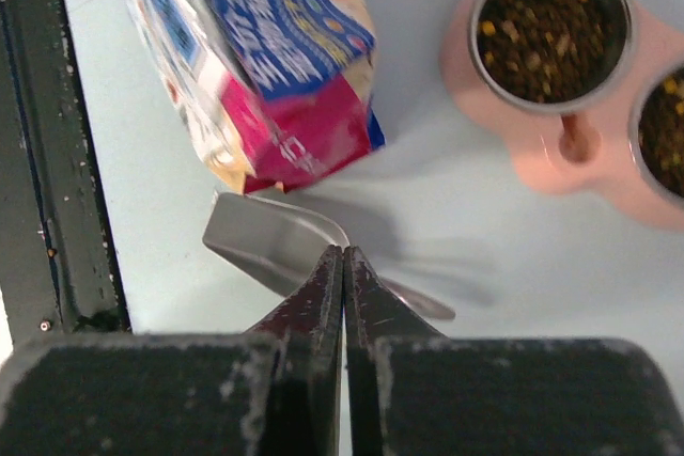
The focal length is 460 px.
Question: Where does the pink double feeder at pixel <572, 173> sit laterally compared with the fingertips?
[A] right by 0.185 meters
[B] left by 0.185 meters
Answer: A

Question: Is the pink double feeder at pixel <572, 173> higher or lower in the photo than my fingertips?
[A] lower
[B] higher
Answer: B

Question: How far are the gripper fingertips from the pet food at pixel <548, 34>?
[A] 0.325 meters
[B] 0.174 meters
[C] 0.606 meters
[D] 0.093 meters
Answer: A

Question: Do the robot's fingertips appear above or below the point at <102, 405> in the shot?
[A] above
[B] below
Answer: A

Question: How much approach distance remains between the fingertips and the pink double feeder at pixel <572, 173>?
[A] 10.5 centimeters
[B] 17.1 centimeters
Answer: B

